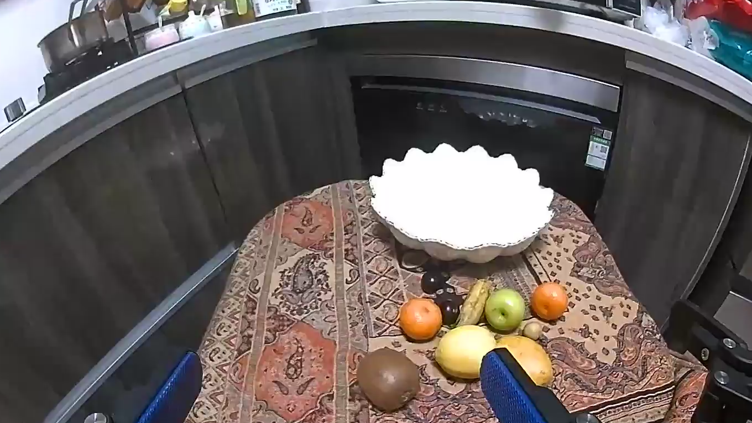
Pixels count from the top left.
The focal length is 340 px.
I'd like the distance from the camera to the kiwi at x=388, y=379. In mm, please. 294 millimetres from the camera.
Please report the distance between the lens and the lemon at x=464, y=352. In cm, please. Estimated at 30.4 centimetres.
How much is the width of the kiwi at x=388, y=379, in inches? I'd say 2.3 inches.
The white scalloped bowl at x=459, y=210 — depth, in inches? The depth is 21.3 inches.
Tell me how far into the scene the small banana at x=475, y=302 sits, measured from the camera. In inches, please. It's about 14.5 inches away.
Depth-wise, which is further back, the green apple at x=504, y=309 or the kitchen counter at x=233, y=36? The kitchen counter is the farther one.
